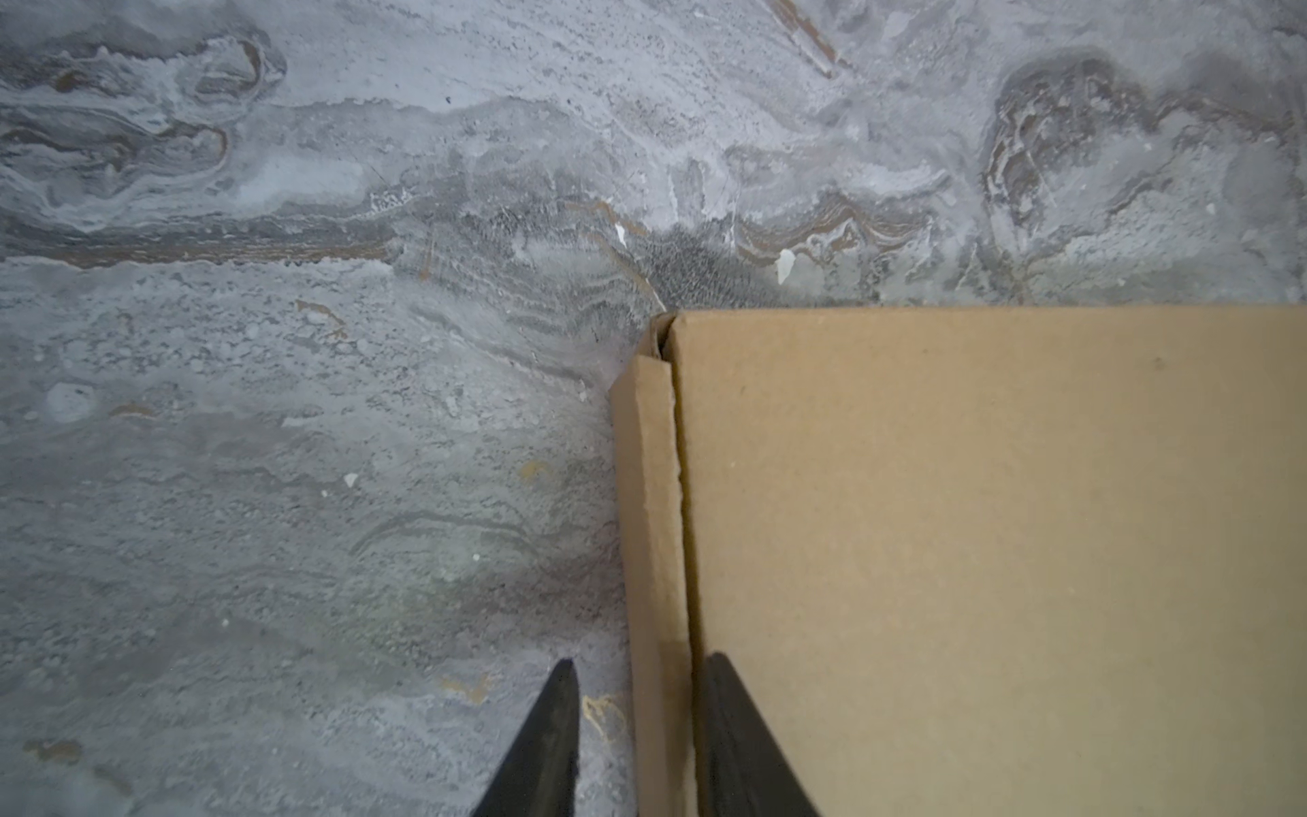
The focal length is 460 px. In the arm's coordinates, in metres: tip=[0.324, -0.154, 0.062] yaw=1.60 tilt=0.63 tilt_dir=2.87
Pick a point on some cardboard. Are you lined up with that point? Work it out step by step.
Cardboard: pixel (969, 517)
Where the gripper would land if lowered straight down: (600, 615)
Offset right in the image ≈ 0.099 m
Offset up in the image ≈ 0.028 m
Image right, in the arm's axes = (cos(yaw), sin(yaw)) = (cos(1.60), sin(1.60)) = (-0.029, 1.000)
Image up, in the arm's axes = (-sin(yaw), cos(yaw)) = (-1.000, -0.029)
Move = offset right · image right + offset up · image up = 0.099 · (-0.029, 1.000) + 0.028 · (-1.000, -0.029) = (-0.031, 0.098) m
New position = tip + move = (0.324, -0.154) + (-0.031, 0.098) = (0.293, -0.056) m
Length of the move = √((-0.031)² + 0.098²) = 0.103 m
Lined up (within 0.02 m)? 0.103 ≥ 0.02, so no
